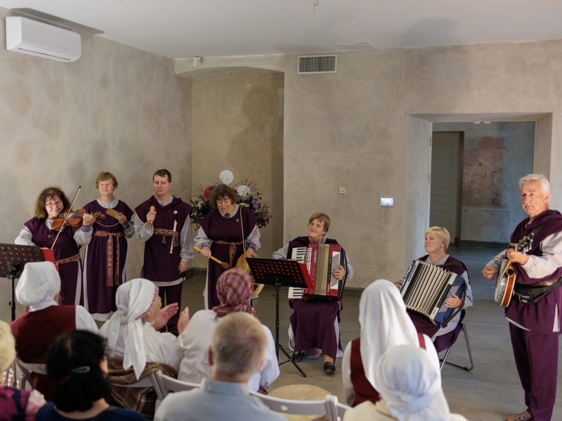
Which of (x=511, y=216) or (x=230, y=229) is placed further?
(x=511, y=216)

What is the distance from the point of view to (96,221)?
4908 millimetres

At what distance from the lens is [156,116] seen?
721 cm

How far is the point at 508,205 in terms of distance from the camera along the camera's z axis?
1085 cm

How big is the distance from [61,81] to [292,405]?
470 centimetres

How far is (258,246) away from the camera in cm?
504

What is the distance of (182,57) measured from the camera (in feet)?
24.3

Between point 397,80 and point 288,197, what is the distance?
2.07 meters

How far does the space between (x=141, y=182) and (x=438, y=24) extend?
4.14 metres

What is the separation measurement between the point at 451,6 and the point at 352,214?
2.92 meters

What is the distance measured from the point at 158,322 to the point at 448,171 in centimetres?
954

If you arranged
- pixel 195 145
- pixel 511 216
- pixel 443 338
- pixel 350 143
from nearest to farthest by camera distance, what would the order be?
pixel 443 338
pixel 350 143
pixel 195 145
pixel 511 216

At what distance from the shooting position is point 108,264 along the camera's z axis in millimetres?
5029

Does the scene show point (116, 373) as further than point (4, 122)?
No

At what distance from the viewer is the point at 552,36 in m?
5.81

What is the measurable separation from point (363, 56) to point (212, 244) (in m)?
3.28

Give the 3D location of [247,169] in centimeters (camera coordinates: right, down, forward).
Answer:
(-51, -63, 796)

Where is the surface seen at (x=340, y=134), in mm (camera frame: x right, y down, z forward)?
(775, -997, 6837)

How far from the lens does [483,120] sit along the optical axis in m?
7.09

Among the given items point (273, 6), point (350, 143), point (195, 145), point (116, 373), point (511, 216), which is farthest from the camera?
point (511, 216)

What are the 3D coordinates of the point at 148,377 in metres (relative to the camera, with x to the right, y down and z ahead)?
(-0.64, 0.81, 2.52)

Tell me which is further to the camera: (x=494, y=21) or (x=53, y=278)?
(x=494, y=21)

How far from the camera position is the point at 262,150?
7875 mm
